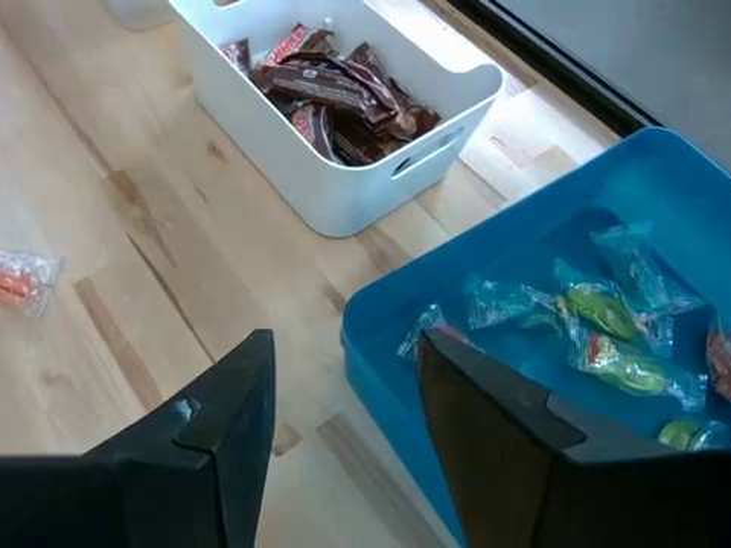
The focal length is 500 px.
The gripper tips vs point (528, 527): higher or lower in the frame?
higher
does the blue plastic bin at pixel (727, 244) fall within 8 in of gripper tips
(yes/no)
no
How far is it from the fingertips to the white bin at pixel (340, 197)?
7.1 in
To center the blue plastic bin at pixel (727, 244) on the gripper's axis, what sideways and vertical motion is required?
right 9.7 in and down 1.4 in
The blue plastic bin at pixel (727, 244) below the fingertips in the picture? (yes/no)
no
